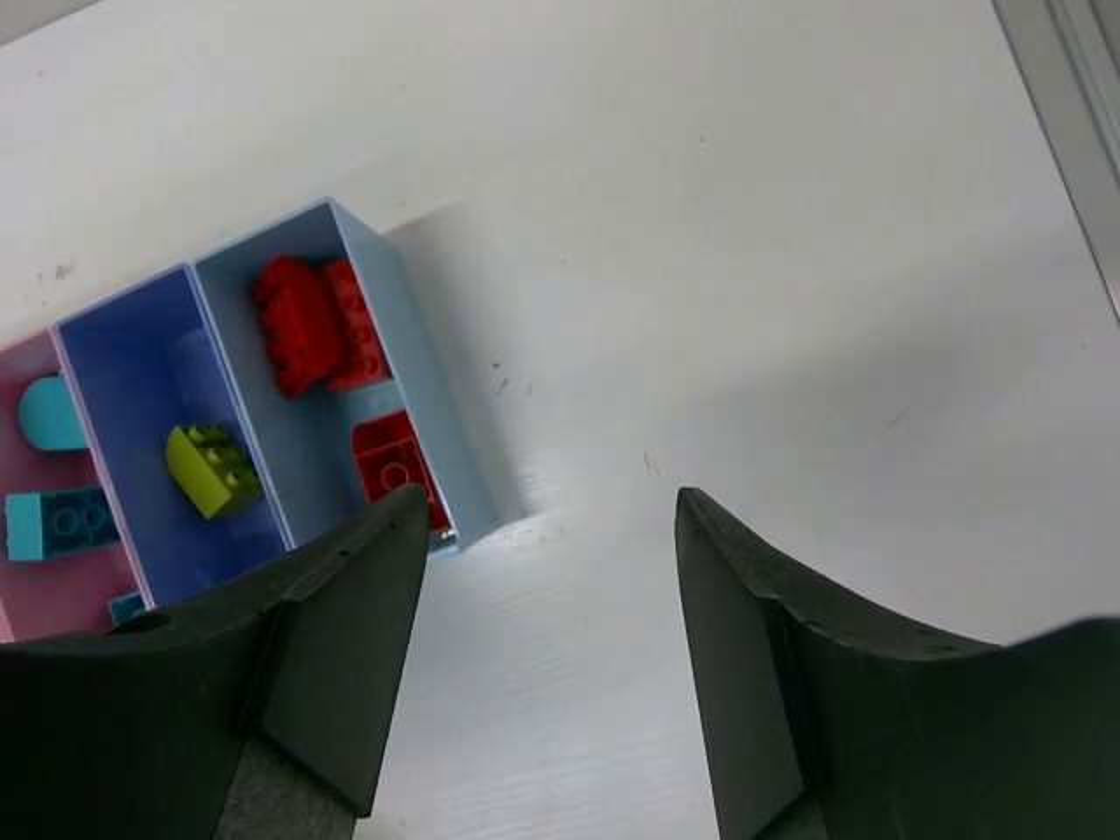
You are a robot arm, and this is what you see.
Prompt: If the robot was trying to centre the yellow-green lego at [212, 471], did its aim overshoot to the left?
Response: no

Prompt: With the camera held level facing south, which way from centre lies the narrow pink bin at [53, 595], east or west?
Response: east

